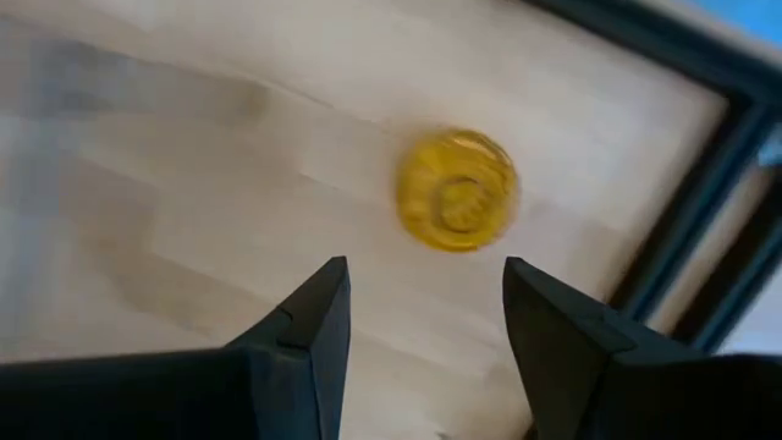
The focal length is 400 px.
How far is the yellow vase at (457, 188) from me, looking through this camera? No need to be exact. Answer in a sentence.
The distance between the lens and the yellow vase at (457, 188) is 26 cm.

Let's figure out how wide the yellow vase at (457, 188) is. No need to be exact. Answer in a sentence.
The physical width of the yellow vase at (457, 188) comes out to 8 cm.

